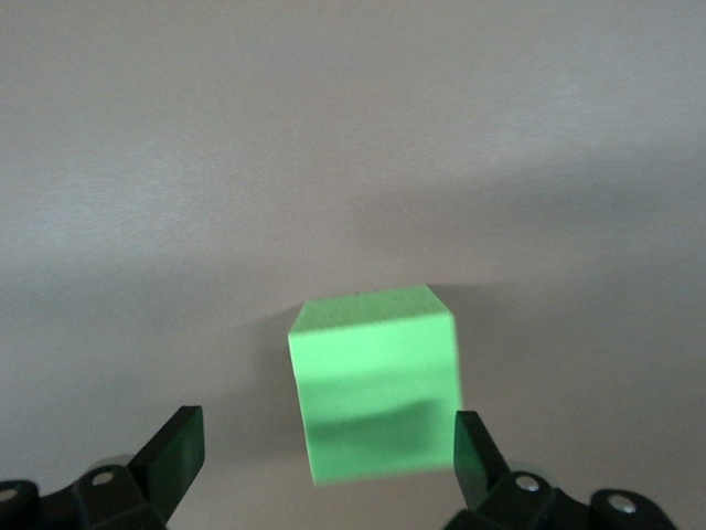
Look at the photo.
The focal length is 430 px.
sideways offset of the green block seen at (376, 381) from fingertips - right: 0.017 m
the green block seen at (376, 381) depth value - 0.150 m
